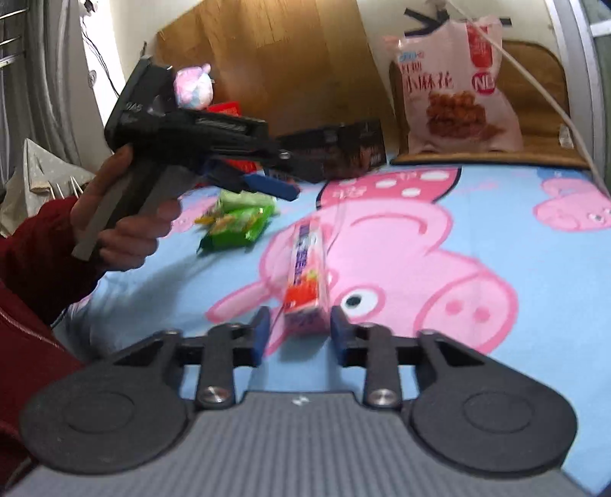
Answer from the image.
1. Give the depth of the point at (198,295) relative to the camera. [centimeters]
24.2
2. how far away is the point at (393,318) from the camera in this shot
[centimeters]
15.9
3. Who's farther from the camera here, the point at (298,35) or the point at (411,288)?
point at (298,35)
4. From the camera's point of view, is the point at (436,185) or the point at (90,225) farther away?
point at (436,185)
5. The point at (436,185) and the point at (298,35): distance? [centimeters]
46.1
6. Can you measure the point at (90,225) to the point at (85,221)? [centimeters]
1.6
